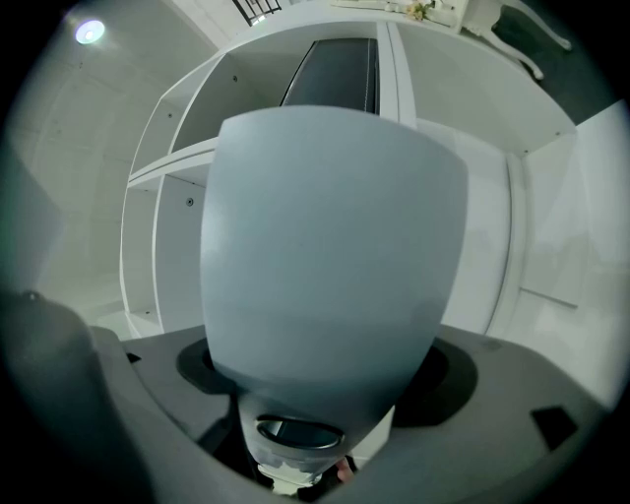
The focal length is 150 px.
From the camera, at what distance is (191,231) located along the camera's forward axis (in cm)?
23.1

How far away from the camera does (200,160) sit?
5.33 inches

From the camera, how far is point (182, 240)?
0.216 metres

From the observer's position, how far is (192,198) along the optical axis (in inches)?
8.62

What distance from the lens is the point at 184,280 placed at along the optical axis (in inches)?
8.98
